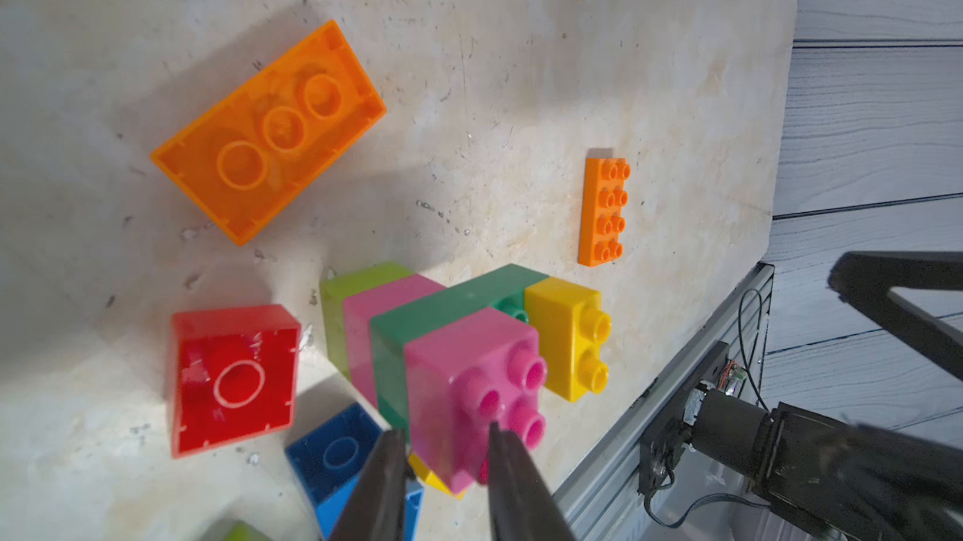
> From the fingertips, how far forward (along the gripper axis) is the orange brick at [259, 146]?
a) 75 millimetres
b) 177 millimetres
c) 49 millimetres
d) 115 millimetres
c)
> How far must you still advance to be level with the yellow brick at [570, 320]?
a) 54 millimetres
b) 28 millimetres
b)
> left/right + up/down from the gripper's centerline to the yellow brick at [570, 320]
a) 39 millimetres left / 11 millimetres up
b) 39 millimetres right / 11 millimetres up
b)
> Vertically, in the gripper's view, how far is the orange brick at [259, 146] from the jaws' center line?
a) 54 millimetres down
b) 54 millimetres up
b)
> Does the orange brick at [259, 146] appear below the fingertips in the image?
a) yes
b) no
b)
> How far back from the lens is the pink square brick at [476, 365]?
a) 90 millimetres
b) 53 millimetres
a)
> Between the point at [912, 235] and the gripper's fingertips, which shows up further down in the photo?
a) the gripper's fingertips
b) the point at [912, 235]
a)
